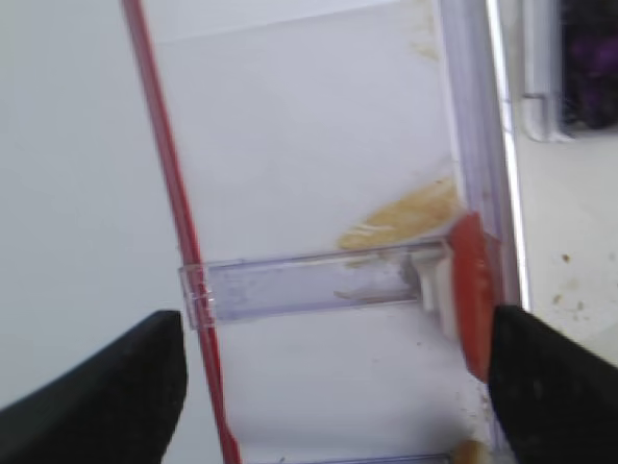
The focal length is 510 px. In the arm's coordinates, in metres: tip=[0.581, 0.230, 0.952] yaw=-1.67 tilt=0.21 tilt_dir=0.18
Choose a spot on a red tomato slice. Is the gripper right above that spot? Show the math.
Red tomato slice: pixel (471, 270)
Going straight down, the gripper lands at: (351, 224)
Gap right in the picture ≈ 0.055 m
Gap up in the picture ≈ -0.012 m
Picture right, in the arm's axes = (cos(yaw), sin(yaw)) = (cos(-1.67), sin(-1.67)) = (-0.099, -0.995)
Picture up, in the arm's axes = (-sin(yaw), cos(yaw)) = (0.995, -0.099)
Move = gap right * picture right + gap up * picture up = 0.055 * (-0.099, -0.995) + (-0.012) * (0.995, -0.099) = (-0.017, -0.054) m
Target = tip + move = (0.581, 0.230) + (-0.017, -0.054) = (0.564, 0.176) m
Length of the move = sqrt((-0.017)^2 + (-0.054)^2) = 0.057 m
Lined up (within 0.02 m)? 0.057 >= 0.02, so no
